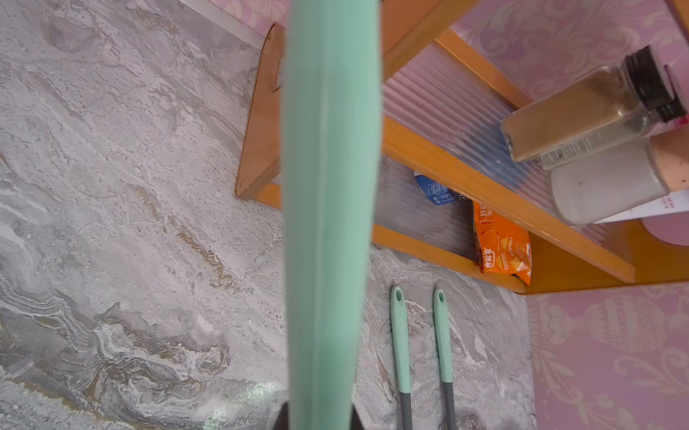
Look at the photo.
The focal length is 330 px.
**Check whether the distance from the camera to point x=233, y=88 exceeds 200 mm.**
yes

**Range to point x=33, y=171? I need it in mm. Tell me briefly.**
That's 221 mm.

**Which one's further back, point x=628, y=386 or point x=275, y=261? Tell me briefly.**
Point x=628, y=386 sits farther back.

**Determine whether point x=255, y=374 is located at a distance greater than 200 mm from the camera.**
yes

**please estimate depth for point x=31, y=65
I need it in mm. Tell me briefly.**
237 mm or so.

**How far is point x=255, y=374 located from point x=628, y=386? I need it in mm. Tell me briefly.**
Somewhere around 558 mm.

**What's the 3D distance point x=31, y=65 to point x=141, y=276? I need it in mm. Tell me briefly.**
About 172 mm.

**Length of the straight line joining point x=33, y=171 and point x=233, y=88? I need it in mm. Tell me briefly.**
roughly 189 mm

